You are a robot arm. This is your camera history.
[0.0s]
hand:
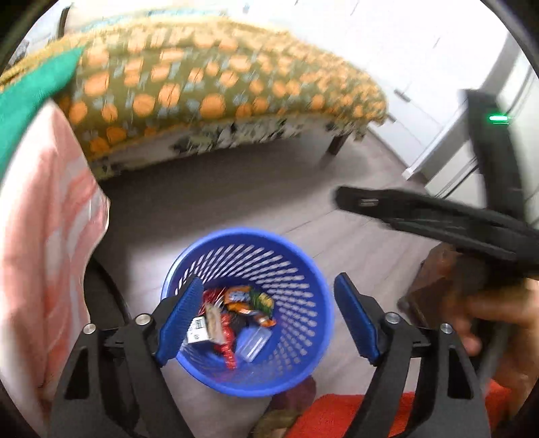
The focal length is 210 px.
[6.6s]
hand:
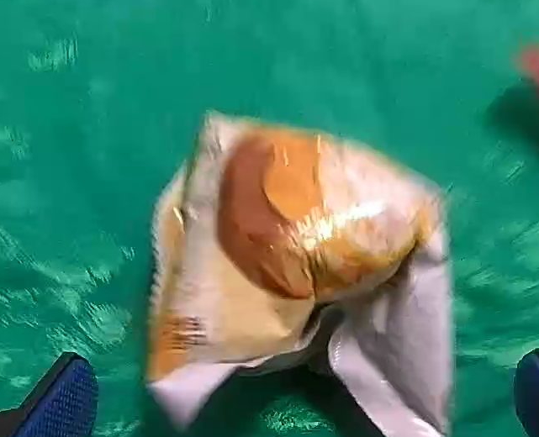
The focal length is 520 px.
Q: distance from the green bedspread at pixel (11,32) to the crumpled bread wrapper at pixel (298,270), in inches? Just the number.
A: 7.4
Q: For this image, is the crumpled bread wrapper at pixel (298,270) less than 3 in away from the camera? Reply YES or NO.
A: NO
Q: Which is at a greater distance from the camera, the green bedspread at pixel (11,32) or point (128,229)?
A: green bedspread at pixel (11,32)
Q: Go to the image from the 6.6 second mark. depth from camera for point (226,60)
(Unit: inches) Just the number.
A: 8.2
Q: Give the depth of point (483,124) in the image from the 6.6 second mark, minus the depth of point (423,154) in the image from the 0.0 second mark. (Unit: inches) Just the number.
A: -36.3
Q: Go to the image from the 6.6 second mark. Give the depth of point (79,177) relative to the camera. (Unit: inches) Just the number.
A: 6.6
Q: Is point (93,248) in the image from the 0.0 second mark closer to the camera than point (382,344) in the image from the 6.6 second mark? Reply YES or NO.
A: NO
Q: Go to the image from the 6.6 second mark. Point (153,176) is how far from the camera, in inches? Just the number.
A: 6.8
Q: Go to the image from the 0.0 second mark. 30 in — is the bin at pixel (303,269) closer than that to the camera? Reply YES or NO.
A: YES
